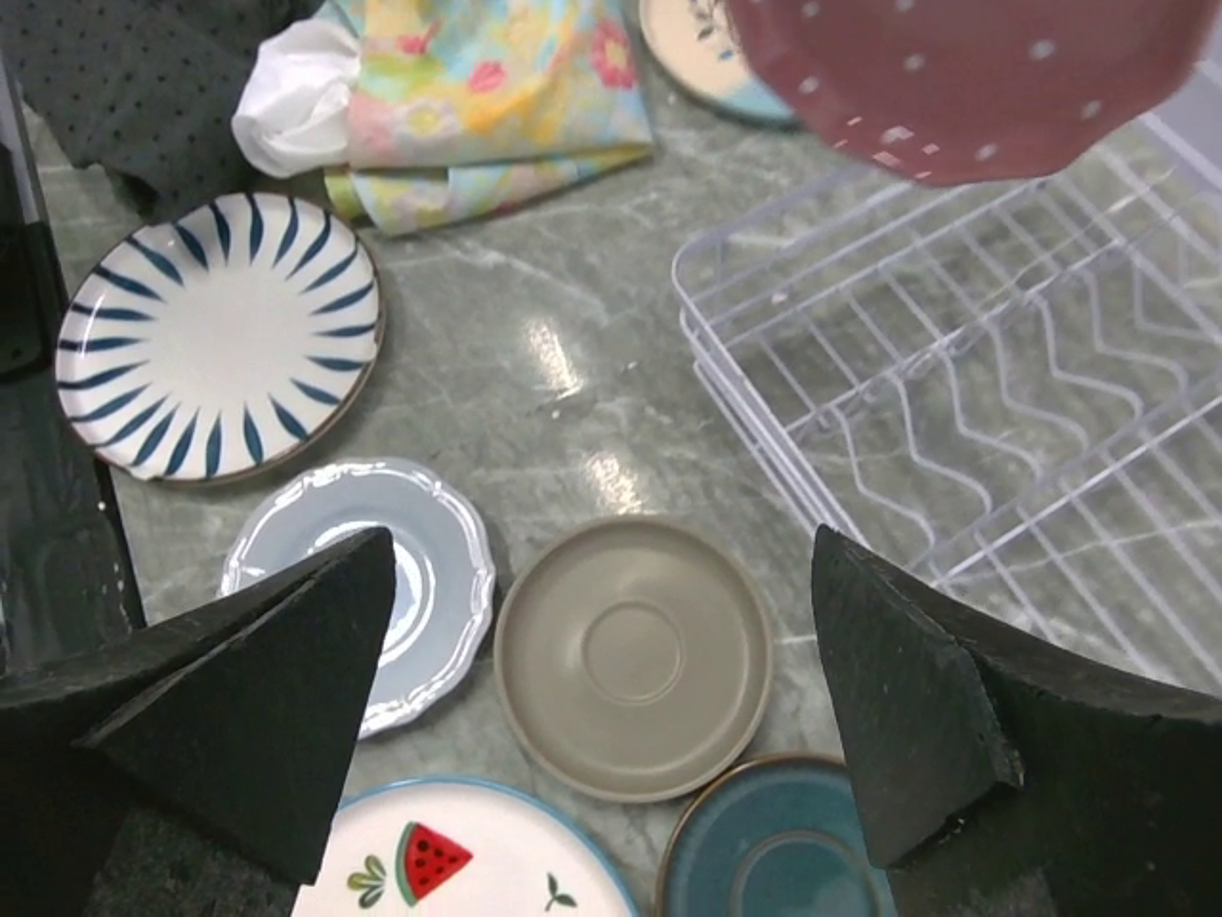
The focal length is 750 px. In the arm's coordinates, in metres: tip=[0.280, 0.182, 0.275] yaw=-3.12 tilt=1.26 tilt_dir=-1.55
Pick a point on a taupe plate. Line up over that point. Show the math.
Taupe plate: at (634, 640)
Going straight down, the gripper lands at: (629, 679)
Gap right in the picture ≈ 0.003 m
Gap up in the picture ≈ 0.020 m
Picture right, in the arm's axes = (cos(yaw), sin(yaw)) = (cos(-3.12), sin(-3.12)) = (-1.000, -0.022)
Picture up, in the arm's axes = (-sin(yaw), cos(yaw)) = (0.022, -1.000)
Move = gap right × picture right + gap up × picture up = 0.003 × (-1.000, -0.022) + 0.020 × (0.022, -1.000) = (-0.003, -0.020) m
Target = tip + move = (0.280, 0.182) + (-0.003, -0.020) = (0.277, 0.162) m
Distance to move = √((-0.003)² + (-0.020)²) = 0.02022 m
Already lined up (within 0.02 m)? 0.02022 ≥ 0.02, so no
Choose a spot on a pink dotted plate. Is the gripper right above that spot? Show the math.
Pink dotted plate: at (940, 90)
Going straight down, the gripper lands at: (629, 679)
Gap right in the picture ≈ 0.134 m
Gap up in the picture ≈ 0.219 m
Picture right, in the arm's axes = (cos(yaw), sin(yaw)) = (cos(-3.12), sin(-3.12)) = (-1.000, -0.022)
Picture up, in the arm's axes = (-sin(yaw), cos(yaw)) = (0.022, -1.000)
Move = gap right × picture right + gap up × picture up = 0.134 × (-1.000, -0.022) + 0.219 × (0.022, -1.000) = (-0.129, -0.222) m
Target = tip + move = (0.280, 0.182) + (-0.129, -0.222) = (0.151, -0.040) m
Distance to move = √((-0.129)² + (-0.222)²) = 0.257 m
Lined up (within 0.02 m)? 0.257 ≥ 0.02, so no
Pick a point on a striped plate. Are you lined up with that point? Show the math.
Striped plate: at (222, 335)
Going straight down, the gripper lands at: (629, 679)
Gap right in the picture ≈ -0.255 m
Gap up in the picture ≈ 0.206 m
Picture right, in the arm's axes = (cos(yaw), sin(yaw)) = (cos(-3.12), sin(-3.12)) = (-1.000, -0.022)
Picture up, in the arm's axes = (-sin(yaw), cos(yaw)) = (0.022, -1.000)
Move = gap right × picture right + gap up × picture up = -0.255 × (-1.000, -0.022) + 0.206 × (0.022, -1.000) = (0.260, -0.200) m
Target = tip + move = (0.280, 0.182) + (0.260, -0.200) = (0.540, -0.018) m
Distance to move = √(0.260² + (-0.200)²) = 0.328 m
Lined up (within 0.02 m)? 0.328 ≥ 0.02, so no
